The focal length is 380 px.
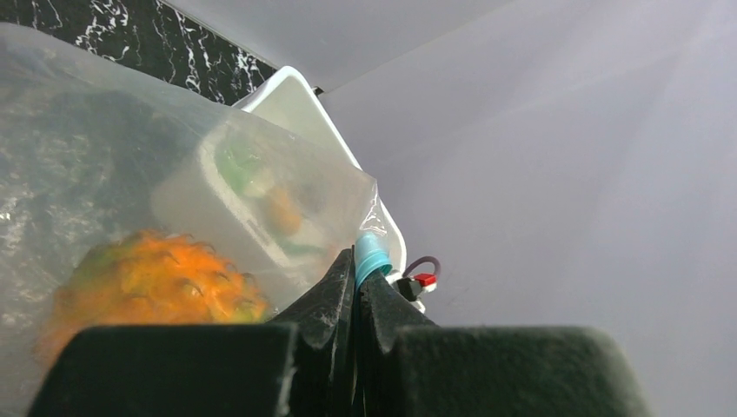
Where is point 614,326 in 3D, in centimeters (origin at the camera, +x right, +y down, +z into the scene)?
(45.3, 20.5, 66.7)

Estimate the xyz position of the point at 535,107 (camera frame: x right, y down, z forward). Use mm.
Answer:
(356, -215, 764)

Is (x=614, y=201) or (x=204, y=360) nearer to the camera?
(x=204, y=360)

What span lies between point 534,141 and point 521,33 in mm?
239

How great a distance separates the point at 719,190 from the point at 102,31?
953 mm

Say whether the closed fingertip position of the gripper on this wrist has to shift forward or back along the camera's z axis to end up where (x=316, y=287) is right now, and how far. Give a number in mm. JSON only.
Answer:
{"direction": "back", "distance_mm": 42}

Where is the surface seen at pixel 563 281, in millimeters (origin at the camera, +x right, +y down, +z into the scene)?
(385, 133, 712)

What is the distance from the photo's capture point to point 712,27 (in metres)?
0.640

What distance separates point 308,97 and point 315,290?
0.551 metres

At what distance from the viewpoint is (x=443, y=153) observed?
2.769 ft

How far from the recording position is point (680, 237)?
63.1cm

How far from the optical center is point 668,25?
2.202 feet

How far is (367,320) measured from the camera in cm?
8.6

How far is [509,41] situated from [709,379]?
0.706m

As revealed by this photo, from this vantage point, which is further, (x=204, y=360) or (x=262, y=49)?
(x=262, y=49)

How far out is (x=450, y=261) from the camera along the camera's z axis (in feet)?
2.667

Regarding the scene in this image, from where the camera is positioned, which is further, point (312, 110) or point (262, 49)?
point (262, 49)

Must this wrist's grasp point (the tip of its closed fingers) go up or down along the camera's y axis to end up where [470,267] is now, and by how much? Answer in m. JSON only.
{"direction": "down", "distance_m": 0.097}

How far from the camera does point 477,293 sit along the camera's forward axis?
0.781 m

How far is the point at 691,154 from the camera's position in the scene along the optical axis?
2.087ft

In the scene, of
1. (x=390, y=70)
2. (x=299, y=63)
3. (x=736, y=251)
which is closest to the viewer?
(x=736, y=251)

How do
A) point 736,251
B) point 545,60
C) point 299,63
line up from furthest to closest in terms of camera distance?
point 299,63 → point 545,60 → point 736,251

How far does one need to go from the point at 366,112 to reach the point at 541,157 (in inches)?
16.70

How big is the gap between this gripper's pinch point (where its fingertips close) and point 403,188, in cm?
74.1

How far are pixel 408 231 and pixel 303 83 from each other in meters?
0.414

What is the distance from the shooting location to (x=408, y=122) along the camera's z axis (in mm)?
891

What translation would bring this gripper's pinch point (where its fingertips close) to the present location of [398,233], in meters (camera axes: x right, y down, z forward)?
(0.076, 0.024, 0.607)
